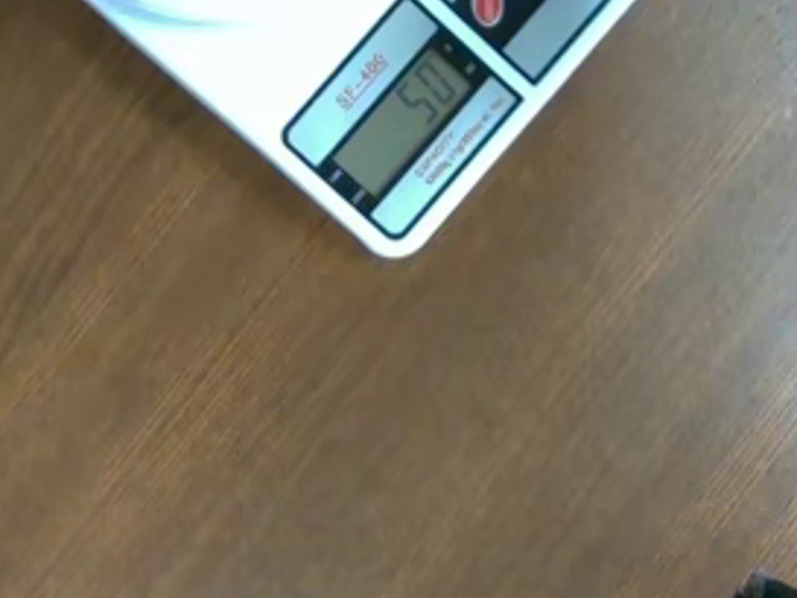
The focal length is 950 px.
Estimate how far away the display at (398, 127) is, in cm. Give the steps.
True size: about 5.3 cm
Edge pixels: (354, 179), (454, 65)
Size in the image = sqrt((454 - 354)^2 + (179 - 65)^2) = 152 px
Depth = focal length * true size / size in the image = 950 * 5.3 / 152 = 33.1 cm
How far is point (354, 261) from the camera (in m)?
0.345
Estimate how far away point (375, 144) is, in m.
0.328
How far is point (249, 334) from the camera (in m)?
0.344
